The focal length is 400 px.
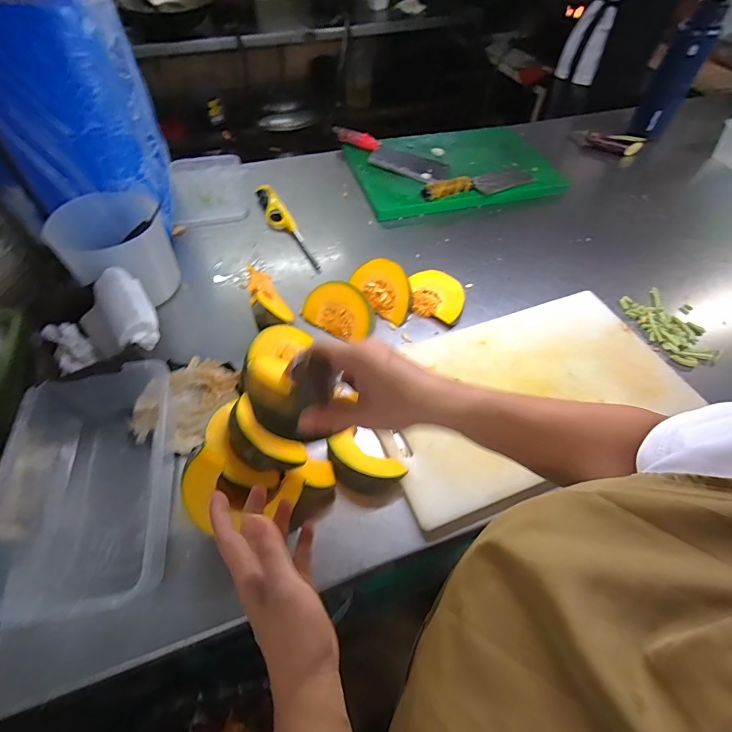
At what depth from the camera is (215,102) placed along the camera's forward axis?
2208 millimetres

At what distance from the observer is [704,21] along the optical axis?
1029mm

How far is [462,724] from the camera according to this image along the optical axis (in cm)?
20.5

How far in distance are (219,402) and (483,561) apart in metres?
0.405

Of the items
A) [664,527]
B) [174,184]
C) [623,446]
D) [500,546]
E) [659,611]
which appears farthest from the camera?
[174,184]

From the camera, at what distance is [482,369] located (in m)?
0.586

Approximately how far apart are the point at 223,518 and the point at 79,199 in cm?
58.1

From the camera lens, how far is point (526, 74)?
2311 millimetres

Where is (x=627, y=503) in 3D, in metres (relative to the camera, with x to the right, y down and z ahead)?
(0.148, 0.078, 0.227)

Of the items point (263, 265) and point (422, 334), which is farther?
point (263, 265)

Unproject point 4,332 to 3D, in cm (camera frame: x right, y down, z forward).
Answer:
(-61.1, -5.6, 67.9)

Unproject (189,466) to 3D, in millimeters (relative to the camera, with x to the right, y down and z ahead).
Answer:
(-178, 101, 406)

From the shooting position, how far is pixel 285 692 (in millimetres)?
241

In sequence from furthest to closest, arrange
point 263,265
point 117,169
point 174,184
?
point 174,184 → point 263,265 → point 117,169

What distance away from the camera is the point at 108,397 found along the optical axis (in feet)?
1.754

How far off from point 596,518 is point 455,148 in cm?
100.2

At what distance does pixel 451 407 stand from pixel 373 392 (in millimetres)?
63

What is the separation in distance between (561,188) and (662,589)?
37.57 inches

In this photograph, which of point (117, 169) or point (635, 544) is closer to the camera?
point (635, 544)

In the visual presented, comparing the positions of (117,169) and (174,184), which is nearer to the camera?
(117,169)

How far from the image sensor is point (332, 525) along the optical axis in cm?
46.6

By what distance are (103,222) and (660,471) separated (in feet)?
2.581

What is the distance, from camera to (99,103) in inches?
21.99
